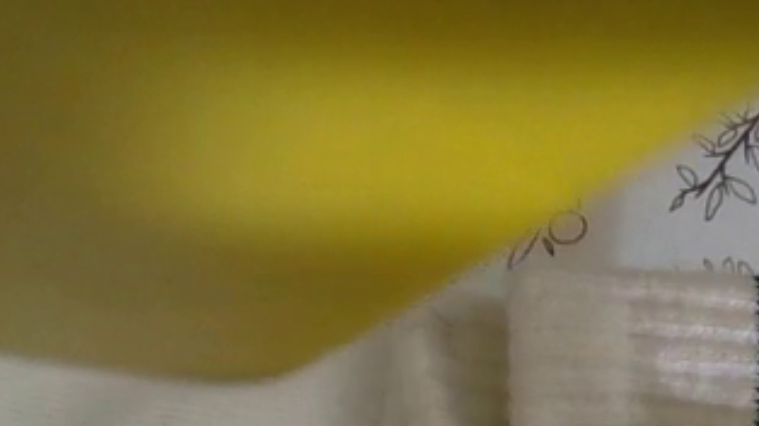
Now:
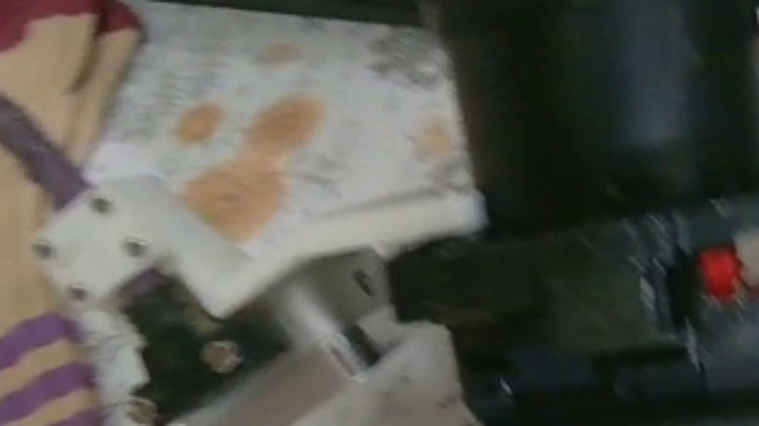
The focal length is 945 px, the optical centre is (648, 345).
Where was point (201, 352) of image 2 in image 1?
moved
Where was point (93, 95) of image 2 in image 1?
out of view
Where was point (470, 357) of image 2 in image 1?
moved
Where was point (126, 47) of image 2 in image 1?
out of view
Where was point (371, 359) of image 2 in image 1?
moved
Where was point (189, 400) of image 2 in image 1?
moved
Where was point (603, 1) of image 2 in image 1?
out of view
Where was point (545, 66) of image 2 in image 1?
moved
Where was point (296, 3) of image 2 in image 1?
out of view
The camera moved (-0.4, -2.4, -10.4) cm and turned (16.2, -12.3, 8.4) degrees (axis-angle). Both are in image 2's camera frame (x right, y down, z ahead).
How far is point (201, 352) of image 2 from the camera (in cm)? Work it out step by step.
In image 1: it moved, so can't triangulate
Depth ~ 16.5 cm
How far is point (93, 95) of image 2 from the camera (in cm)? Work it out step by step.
In image 1: out of view, so can't triangulate
Depth ~ 38.1 cm
